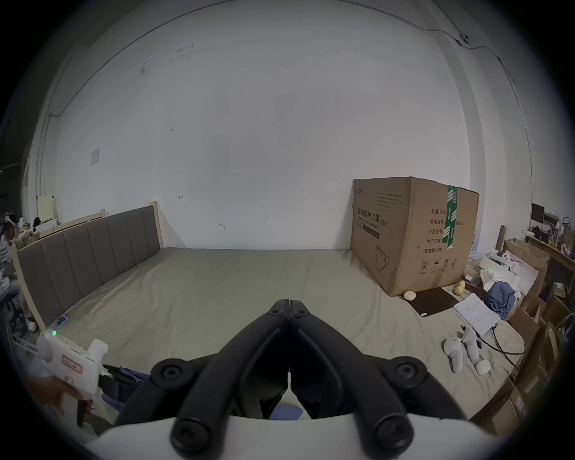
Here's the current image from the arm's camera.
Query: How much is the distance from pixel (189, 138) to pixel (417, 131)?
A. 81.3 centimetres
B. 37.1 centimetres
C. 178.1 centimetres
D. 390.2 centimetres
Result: C
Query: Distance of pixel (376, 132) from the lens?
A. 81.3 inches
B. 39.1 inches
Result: B
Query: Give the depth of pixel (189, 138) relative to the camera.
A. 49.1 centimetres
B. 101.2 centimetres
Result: B
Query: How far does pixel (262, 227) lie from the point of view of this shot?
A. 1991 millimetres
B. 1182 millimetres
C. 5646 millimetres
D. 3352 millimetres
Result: B
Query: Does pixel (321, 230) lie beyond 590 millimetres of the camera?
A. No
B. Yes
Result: B
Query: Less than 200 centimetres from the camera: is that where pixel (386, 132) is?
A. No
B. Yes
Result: B
